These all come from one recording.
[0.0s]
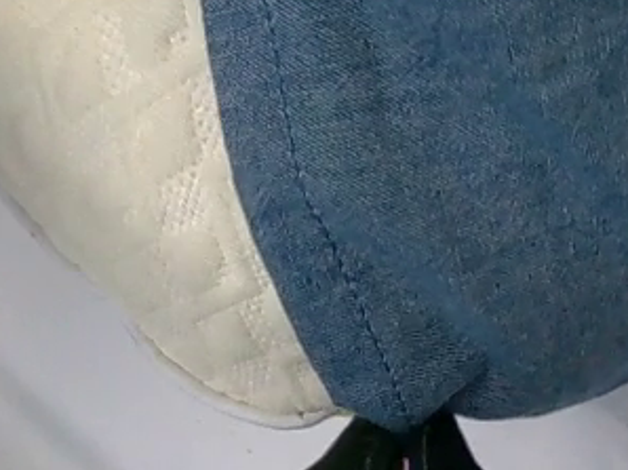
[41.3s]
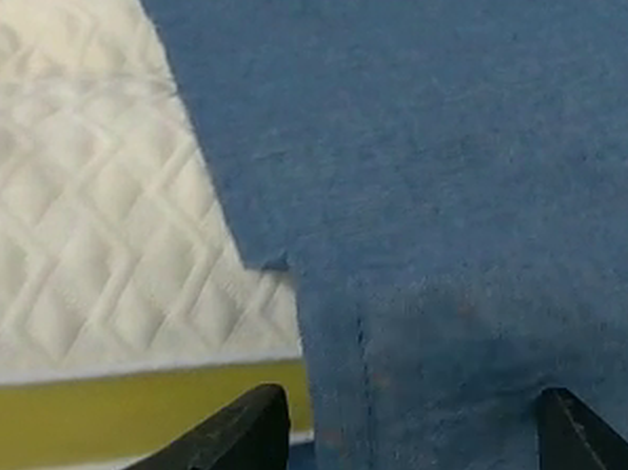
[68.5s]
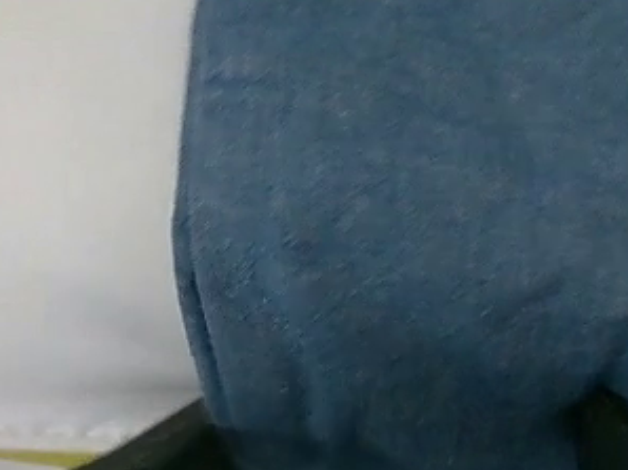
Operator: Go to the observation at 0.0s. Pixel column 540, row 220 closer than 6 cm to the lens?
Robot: Nope.
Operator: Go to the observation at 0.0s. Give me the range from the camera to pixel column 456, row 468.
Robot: 9.8 cm.
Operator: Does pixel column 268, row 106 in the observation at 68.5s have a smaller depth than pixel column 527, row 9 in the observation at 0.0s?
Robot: Nope.
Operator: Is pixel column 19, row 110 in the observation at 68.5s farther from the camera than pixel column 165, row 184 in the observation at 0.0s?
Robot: Yep.
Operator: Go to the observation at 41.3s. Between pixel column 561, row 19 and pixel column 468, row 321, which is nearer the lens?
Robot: Pixel column 468, row 321.
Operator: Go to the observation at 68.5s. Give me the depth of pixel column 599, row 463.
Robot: 12.2 cm.
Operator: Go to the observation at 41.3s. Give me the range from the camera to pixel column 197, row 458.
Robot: 10.7 cm.
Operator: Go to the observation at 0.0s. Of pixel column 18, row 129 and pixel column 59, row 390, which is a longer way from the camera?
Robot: Pixel column 59, row 390.
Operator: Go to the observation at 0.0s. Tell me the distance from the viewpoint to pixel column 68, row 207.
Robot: 13.2 cm.
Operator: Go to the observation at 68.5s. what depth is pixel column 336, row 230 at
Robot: 13.2 cm.
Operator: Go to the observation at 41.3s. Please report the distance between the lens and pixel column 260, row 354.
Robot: 17.7 cm.
